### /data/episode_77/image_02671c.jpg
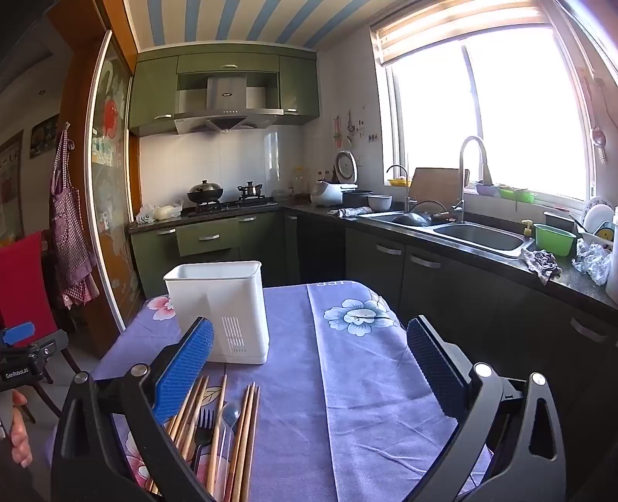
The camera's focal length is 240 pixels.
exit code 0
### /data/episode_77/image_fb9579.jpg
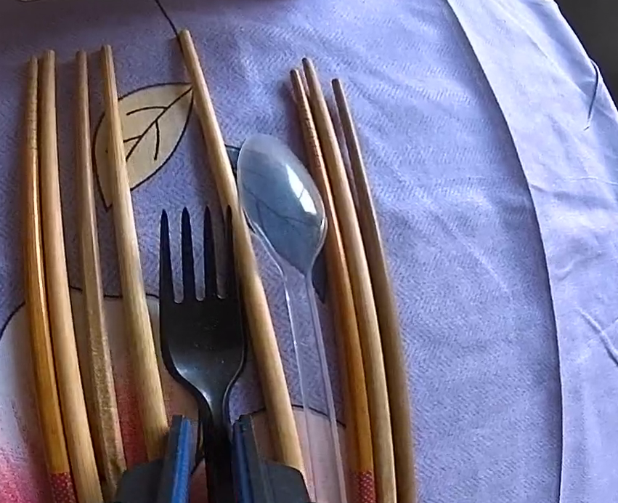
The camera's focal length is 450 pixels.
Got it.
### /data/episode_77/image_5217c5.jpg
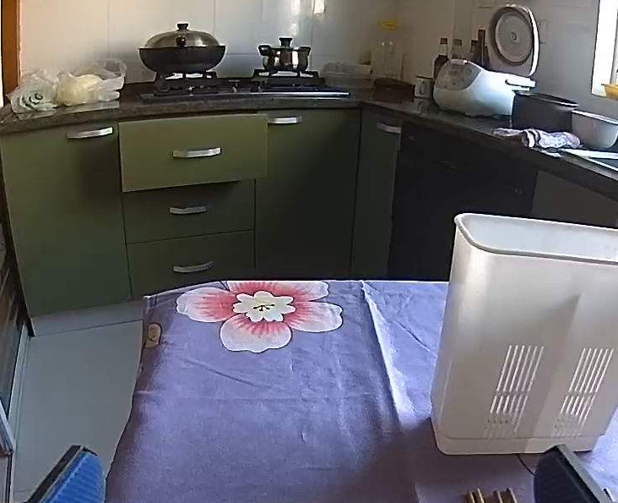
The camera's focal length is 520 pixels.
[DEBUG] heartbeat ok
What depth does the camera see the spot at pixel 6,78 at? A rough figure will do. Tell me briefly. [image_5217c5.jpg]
The spot at pixel 6,78 appears at a camera distance of 66 in.
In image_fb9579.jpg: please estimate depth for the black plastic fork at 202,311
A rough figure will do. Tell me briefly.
From the lens, the black plastic fork at 202,311 is about 5 in away.
